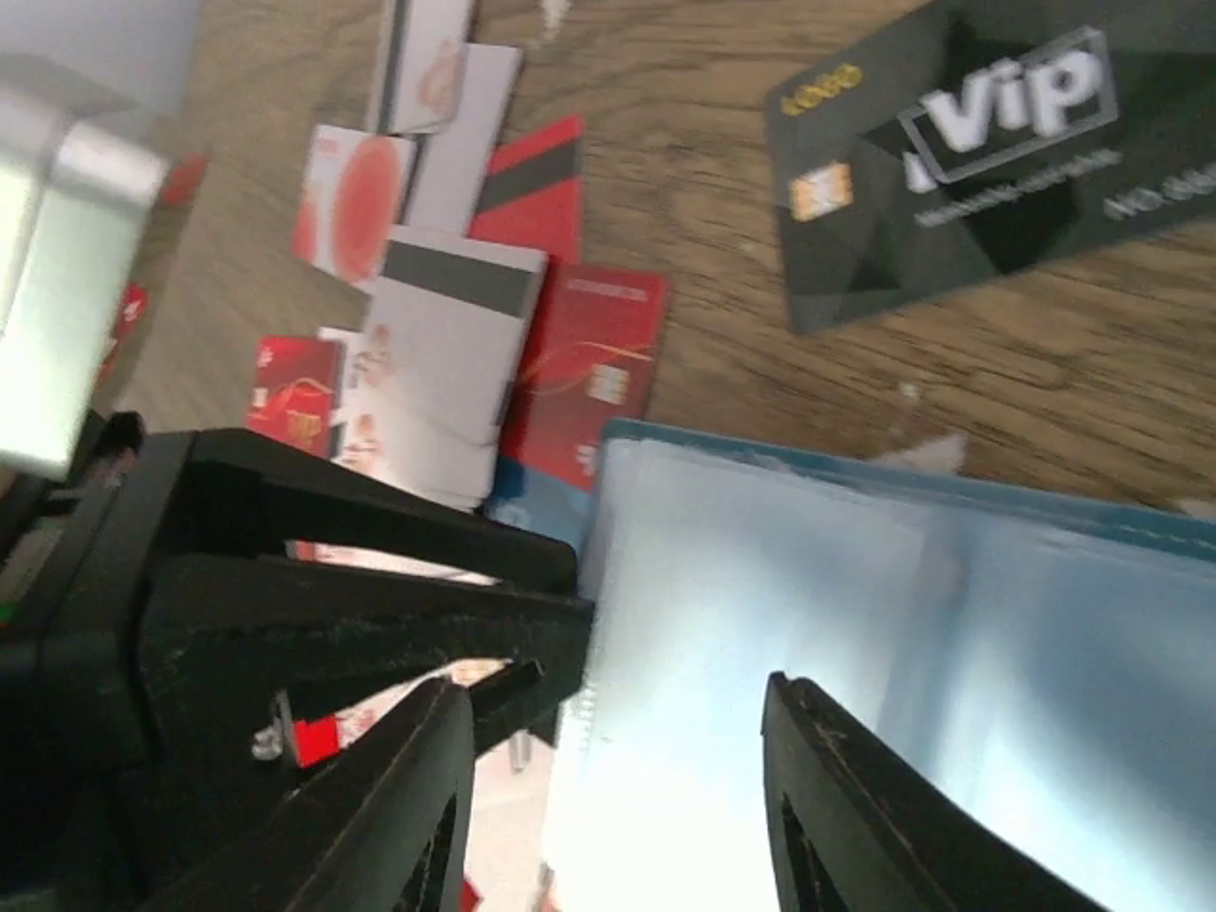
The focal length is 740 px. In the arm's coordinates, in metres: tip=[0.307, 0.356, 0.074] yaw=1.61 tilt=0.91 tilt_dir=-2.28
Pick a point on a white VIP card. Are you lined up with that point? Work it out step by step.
White VIP card: at (453, 160)
Spot straight below the gripper: (817, 676)
Offset right in the image ≈ -0.117 m
Offset up in the image ≈ 0.144 m
Image right, in the arm's axes = (cos(yaw), sin(yaw)) = (cos(1.61), sin(1.61)) = (-0.039, 0.999)
Image up, in the arm's axes = (-sin(yaw), cos(yaw)) = (-0.999, -0.039)
Move = offset right * image right + offset up * image up = -0.117 * (-0.039, 0.999) + 0.144 * (-0.999, -0.039) = (-0.139, -0.122) m
Target = tip + move = (0.307, 0.356) + (-0.139, -0.122) = (0.168, 0.234) m
Length of the move = sqrt((-0.139)^2 + (-0.122)^2) = 0.185 m
Lined up (within 0.02 m)? 0.185 >= 0.02, so no
